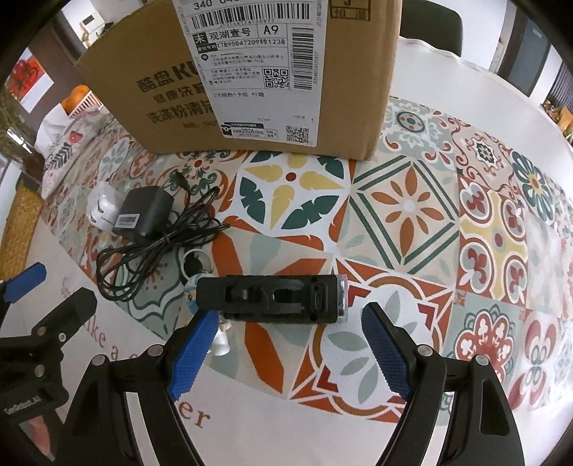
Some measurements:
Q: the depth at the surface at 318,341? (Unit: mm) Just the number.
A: 125
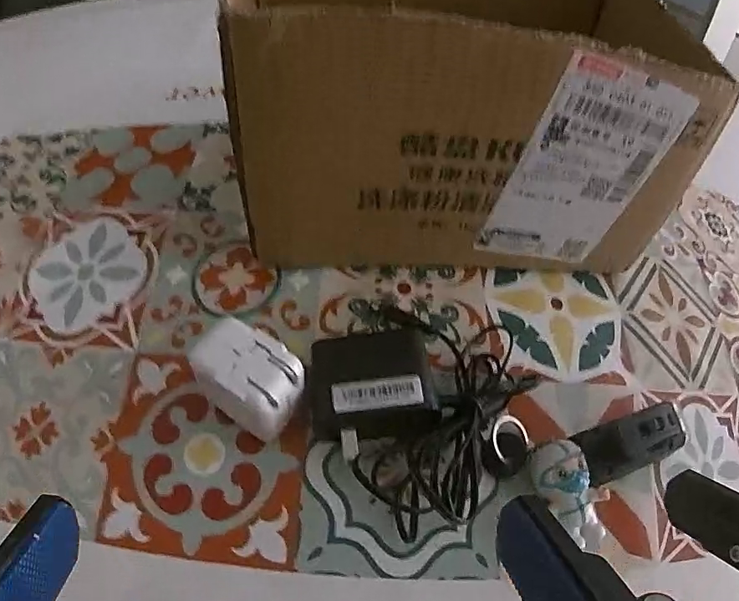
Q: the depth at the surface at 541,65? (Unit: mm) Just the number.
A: 178
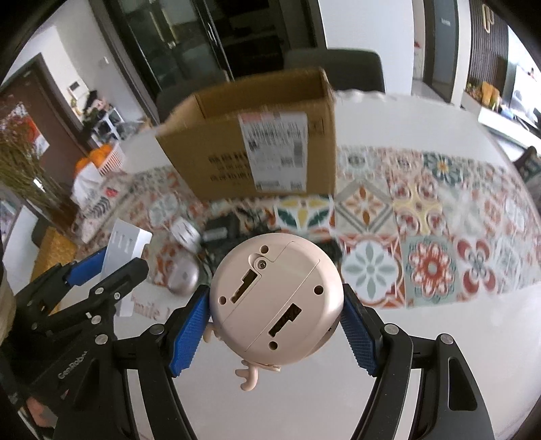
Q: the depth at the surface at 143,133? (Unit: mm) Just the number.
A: 678
